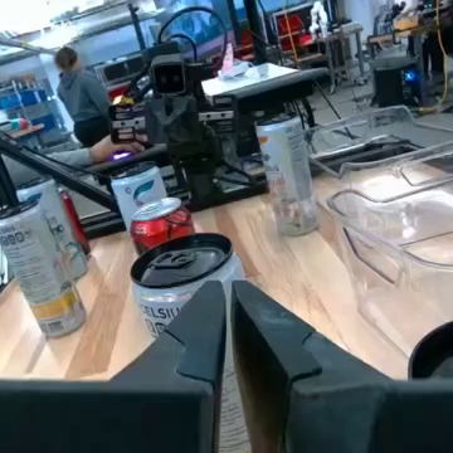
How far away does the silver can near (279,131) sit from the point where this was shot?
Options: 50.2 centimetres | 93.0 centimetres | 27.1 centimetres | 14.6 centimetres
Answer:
50.2 centimetres
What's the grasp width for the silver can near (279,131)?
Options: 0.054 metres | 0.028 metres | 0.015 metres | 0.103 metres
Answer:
0.054 metres
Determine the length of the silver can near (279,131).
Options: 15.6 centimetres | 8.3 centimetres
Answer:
15.6 centimetres
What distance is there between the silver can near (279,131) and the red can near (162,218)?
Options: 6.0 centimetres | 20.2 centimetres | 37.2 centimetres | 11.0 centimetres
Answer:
20.2 centimetres
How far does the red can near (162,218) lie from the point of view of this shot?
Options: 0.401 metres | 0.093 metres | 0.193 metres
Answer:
0.401 metres
